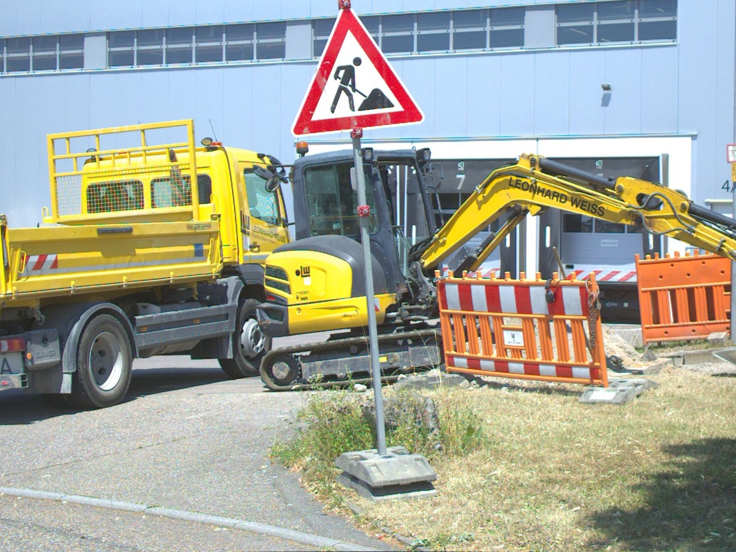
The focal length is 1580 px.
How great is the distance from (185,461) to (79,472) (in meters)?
0.80

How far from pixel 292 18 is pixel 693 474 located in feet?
126

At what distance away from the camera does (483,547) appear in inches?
313

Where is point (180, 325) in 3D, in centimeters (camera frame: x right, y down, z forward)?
(-202, 54, 1703)

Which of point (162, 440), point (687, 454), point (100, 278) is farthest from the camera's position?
point (100, 278)

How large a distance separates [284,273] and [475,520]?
8.67 meters

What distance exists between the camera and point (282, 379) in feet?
53.9

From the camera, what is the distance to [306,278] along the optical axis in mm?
16420

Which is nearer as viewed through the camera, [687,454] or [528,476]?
[528,476]

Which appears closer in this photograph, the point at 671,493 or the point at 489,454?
the point at 671,493

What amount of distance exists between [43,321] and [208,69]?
108 ft

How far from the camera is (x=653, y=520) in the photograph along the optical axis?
8.31 m

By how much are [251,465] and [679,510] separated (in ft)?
13.1

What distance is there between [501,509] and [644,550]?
134 cm

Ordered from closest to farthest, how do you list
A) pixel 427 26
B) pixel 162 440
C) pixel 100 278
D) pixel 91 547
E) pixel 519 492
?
pixel 91 547 → pixel 519 492 → pixel 162 440 → pixel 100 278 → pixel 427 26

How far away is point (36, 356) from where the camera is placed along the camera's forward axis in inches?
590

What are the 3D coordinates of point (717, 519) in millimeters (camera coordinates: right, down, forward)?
(1800, 1244, 8122)

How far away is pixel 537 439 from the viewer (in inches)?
456

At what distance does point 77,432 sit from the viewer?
1411 centimetres

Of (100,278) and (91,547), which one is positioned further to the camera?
(100,278)

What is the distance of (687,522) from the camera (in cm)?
812

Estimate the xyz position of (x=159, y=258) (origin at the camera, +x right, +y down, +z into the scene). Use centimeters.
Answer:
(-221, -19, 1666)

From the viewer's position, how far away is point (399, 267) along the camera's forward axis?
1638 cm
